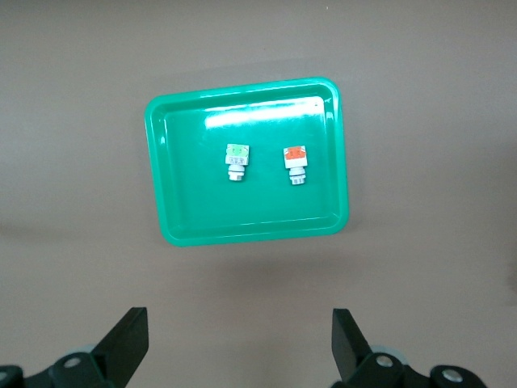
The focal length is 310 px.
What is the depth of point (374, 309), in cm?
57.9
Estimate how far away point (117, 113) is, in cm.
56.0
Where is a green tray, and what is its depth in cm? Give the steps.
Location: (205, 208)
Opposite edges: (153, 174), (344, 153)
Size in the image = √((344 − 153)² + (174 − 153)²) = 192 px
Real size ≈ 32.7 cm
Distance from the camera = focal length × real size ÷ size in the image = 310 × 32.7 ÷ 192 = 52.8 cm
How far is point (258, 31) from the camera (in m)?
0.525
